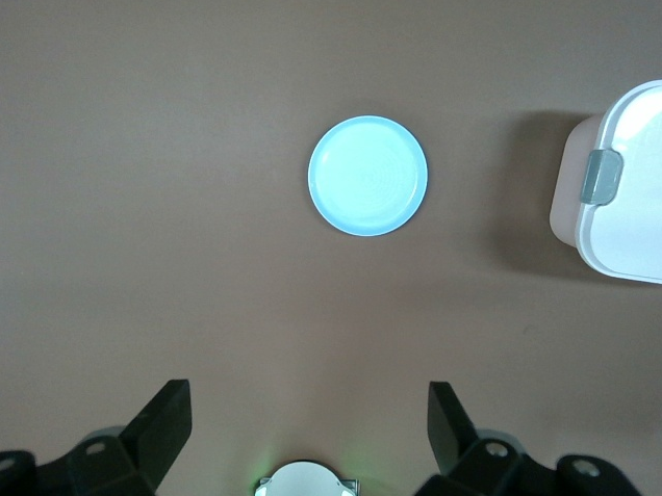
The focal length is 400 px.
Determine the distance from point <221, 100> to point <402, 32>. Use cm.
29.7

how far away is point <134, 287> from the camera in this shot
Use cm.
70.5

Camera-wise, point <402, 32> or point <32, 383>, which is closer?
point <402, 32>

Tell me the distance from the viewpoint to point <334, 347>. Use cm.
70.3

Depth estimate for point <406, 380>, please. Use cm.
70.6

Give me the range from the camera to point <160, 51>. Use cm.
63.1

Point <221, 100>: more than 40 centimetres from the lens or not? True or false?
True.

